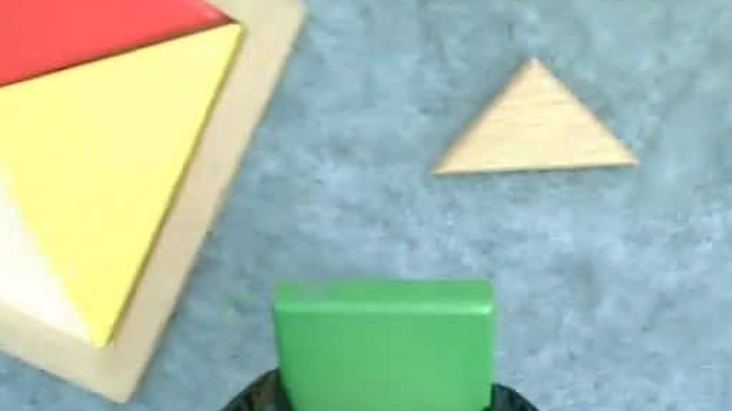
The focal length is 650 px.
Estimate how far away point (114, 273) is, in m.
0.163
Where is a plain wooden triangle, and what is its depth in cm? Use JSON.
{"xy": [534, 127], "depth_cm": 14.3}
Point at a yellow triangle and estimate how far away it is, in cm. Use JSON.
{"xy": [104, 164], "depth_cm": 15.0}
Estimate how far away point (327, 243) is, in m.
0.167
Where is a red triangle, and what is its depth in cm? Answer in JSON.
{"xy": [46, 6], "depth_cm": 13.5}
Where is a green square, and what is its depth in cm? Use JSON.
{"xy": [383, 365], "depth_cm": 11.2}
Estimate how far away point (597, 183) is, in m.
0.158
